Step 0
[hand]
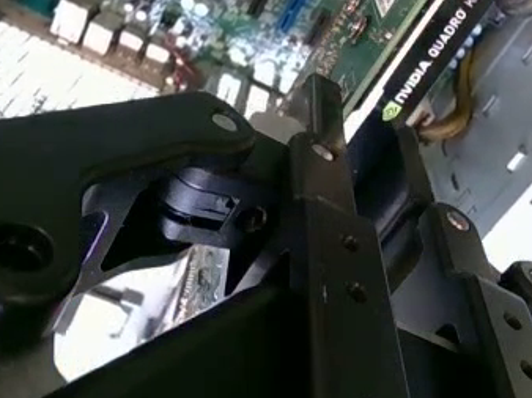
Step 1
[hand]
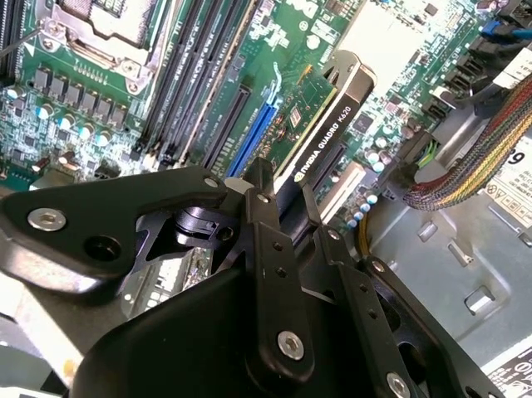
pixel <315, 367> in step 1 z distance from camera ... 0.069 m
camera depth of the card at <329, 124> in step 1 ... 0.145 m
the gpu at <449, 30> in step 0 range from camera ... 0.129 m
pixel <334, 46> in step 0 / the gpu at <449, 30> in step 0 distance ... 0.048 m
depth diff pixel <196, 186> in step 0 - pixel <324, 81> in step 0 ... -0.037 m
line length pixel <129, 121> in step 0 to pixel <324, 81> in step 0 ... 0.058 m
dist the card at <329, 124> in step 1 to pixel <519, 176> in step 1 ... 0.116 m
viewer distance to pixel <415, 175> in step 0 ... 0.131 m
